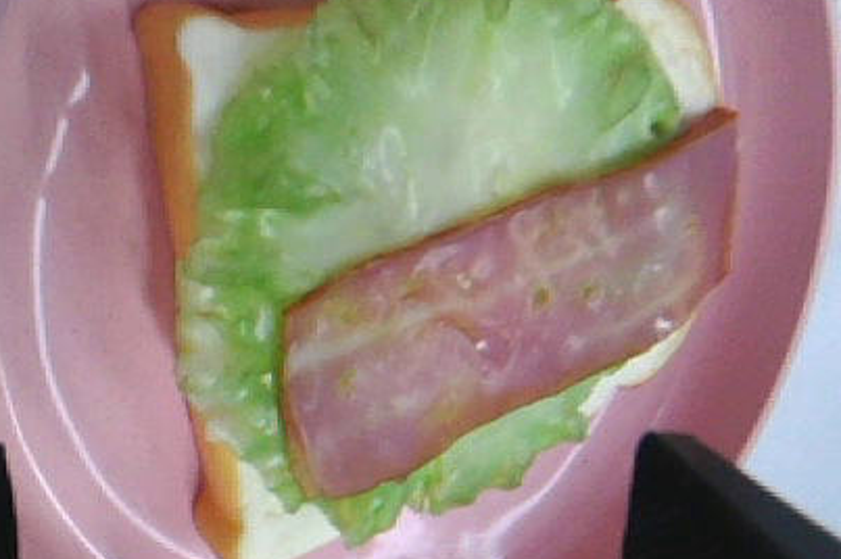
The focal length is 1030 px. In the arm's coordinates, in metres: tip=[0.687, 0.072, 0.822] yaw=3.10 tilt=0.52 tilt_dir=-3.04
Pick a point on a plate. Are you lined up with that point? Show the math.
Plate: pixel (51, 309)
Spot straight below the gripper: (83, 292)
Error right in the image ≈ -0.006 m
Error up in the image ≈ -0.002 m
Image right, in the arm's axes = (cos(yaw), sin(yaw)) = (cos(3.10), sin(3.10)) = (-0.999, 0.042)
Image up, in the arm's axes = (-sin(yaw), cos(yaw)) = (-0.042, -0.999)
Move = error right * image right + error up * image up = -0.006 * (-0.999, 0.042) + (-0.002) * (-0.042, -0.999) = (0.006, 0.002) m
New position = tip + move = (0.687, 0.072) + (0.006, 0.002) = (0.693, 0.074) m
Distance to move = sqrt(0.006^2 + 0.002^2) = 0.006 m
Lined up (within 0.02 m)? 0.006 < 0.02, so yes
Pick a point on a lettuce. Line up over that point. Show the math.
Lettuce: pixel (426, 99)
Spot straight below the gripper: (83, 292)
Error right in the image ≈ 0.057 m
Error up in the image ≈ 0.036 m
Image right, in the arm's axes = (cos(yaw), sin(yaw)) = (cos(3.10), sin(3.10)) = (-0.999, 0.042)
Image up, in the arm's axes = (-sin(yaw), cos(yaw)) = (-0.042, -0.999)
Move = error right * image right + error up * image up = 0.057 * (-0.999, 0.042) + 0.036 * (-0.042, -0.999) = (-0.058, -0.034) m
New position = tip + move = (0.687, 0.072) + (-0.058, -0.034) = (0.629, 0.038) m
Distance to move = sqrt((-0.058)^2 + (-0.034)^2) = 0.067 m
Lined up to begin with (within 0.02 m)? 0.067 >= 0.02, so no
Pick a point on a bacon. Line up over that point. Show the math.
Bacon: pixel (499, 309)
Spot straight below the gripper: (83, 292)
Error right in the image ≈ 0.074 m
Error up in the image ≈ -0.006 m
Image right, in the arm's axes = (cos(yaw), sin(yaw)) = (cos(3.10), sin(3.10)) = (-0.999, 0.042)
Image up, in the arm's axes = (-sin(yaw), cos(yaw)) = (-0.042, -0.999)
Move = error right * image right + error up * image up = 0.074 * (-0.999, 0.042) + (-0.006) * (-0.042, -0.999) = (-0.074, 0.009) m
New position = tip + move = (0.687, 0.072) + (-0.074, 0.009) = (0.613, 0.081) m
Distance to move = sqrt((-0.074)^2 + 0.009^2) = 0.075 m
Lined up to begin with (within 0.02 m)? 0.075 >= 0.02, so no
